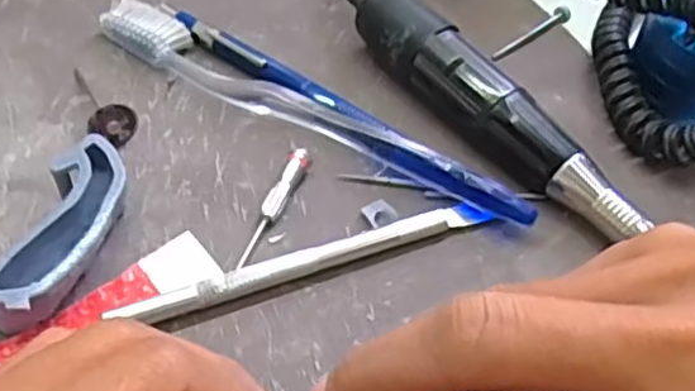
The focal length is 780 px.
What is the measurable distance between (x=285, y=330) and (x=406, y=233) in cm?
5.2

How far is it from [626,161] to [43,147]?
0.706ft

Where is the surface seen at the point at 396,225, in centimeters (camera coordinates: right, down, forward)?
(1.6, 1.0, 25.8)

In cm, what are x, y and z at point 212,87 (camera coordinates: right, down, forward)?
(-5.2, -4.1, 29.6)

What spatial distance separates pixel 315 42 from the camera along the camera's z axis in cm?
32.5

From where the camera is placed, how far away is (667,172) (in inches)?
11.46

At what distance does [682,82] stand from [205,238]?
18.9cm

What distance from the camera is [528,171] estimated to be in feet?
0.897

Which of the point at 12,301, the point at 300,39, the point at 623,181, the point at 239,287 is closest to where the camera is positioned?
the point at 12,301

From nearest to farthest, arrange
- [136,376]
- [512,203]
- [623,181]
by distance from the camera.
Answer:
[136,376] < [512,203] < [623,181]

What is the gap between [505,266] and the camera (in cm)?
25.9

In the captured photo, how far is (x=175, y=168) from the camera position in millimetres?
276

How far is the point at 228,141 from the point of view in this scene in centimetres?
28.6

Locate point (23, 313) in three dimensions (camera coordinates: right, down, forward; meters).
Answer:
(-0.090, 0.033, 0.217)

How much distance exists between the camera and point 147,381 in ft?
0.510

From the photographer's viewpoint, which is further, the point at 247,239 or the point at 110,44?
the point at 110,44

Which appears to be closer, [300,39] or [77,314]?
[77,314]

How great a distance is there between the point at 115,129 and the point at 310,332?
0.101m

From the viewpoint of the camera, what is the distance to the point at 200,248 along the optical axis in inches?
9.82

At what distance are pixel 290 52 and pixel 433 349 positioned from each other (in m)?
0.197

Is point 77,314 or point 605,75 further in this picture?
point 605,75

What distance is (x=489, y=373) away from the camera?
14.4cm

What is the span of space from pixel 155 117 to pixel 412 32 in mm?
102
